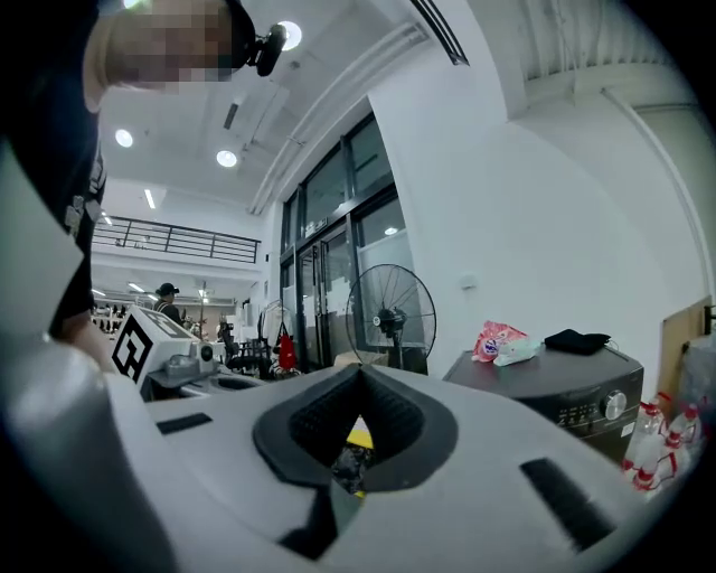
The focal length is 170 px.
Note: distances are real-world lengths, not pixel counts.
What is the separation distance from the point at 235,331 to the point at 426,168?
534.2 cm

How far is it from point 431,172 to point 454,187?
0.930ft

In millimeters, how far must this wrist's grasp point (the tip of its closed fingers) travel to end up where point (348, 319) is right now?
2218

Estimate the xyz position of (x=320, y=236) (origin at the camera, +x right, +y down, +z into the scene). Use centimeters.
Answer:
(-68.8, -82.1, 286.1)

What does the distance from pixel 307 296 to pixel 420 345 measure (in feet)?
7.403

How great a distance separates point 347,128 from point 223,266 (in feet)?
14.034

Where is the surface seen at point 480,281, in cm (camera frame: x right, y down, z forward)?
(81.3, -1.3, 99.6)

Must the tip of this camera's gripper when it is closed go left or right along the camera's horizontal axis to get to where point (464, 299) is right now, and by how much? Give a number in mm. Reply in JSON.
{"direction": "right", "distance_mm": 739}

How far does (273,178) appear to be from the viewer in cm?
364.7

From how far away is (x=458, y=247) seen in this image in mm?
1113

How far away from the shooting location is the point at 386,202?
6.930ft

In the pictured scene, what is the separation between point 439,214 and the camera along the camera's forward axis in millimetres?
1225

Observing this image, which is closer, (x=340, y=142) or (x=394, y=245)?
(x=394, y=245)

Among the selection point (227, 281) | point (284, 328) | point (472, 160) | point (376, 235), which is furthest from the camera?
point (227, 281)

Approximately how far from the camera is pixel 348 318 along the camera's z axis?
2.281 metres

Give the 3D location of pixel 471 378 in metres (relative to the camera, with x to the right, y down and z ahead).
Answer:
(0.359, 0.307, 0.442)

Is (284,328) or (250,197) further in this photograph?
(250,197)

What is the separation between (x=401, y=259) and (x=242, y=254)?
4.185m

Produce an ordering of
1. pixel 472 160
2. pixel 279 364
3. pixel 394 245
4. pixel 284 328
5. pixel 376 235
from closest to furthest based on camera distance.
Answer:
pixel 472 160 < pixel 394 245 < pixel 376 235 < pixel 279 364 < pixel 284 328

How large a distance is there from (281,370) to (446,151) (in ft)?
12.618

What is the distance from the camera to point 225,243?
3701mm

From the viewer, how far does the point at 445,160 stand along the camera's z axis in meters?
1.169

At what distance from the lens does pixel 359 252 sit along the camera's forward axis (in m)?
2.322

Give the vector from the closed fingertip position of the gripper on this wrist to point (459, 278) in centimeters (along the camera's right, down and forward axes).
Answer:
(71.5, -9.1, 99.3)

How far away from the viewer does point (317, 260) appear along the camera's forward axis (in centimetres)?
292.4

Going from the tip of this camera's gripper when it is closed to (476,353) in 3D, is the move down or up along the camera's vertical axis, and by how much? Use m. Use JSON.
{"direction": "down", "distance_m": 0.249}
